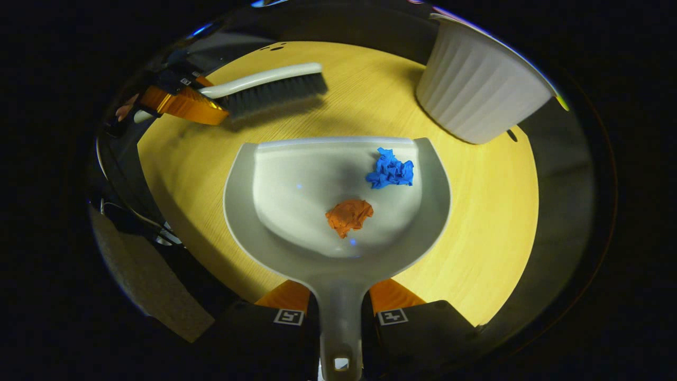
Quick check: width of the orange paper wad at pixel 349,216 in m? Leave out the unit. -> 0.047
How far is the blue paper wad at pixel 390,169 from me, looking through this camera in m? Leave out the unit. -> 0.171
